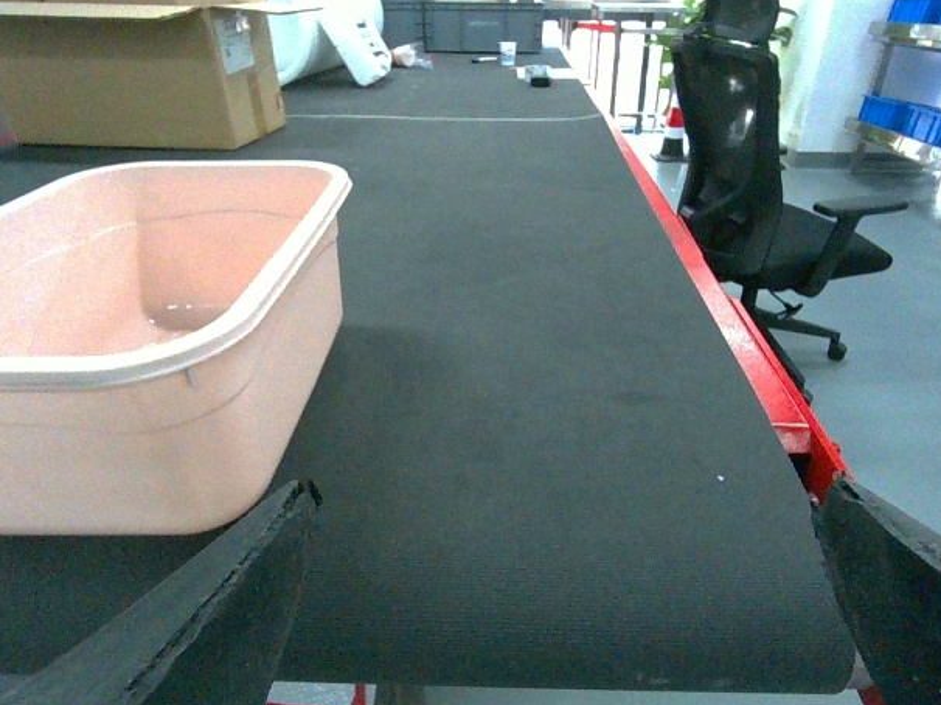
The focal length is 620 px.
Compute the depth of the box at (157, 378) in camera coordinates. Answer: Roughly 10.7 inches.
Before grasping the box at (157, 378), should you move the gripper right? True or false? Answer: False.
